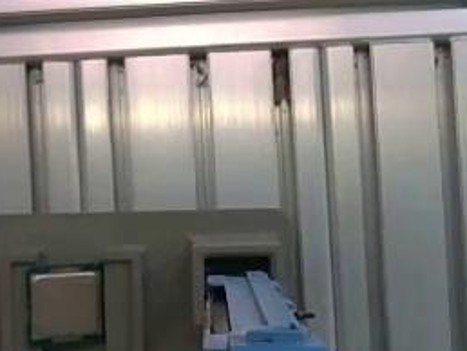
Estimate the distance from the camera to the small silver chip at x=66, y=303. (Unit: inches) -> 12.9 inches
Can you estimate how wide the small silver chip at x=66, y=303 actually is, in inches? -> 1.2 inches
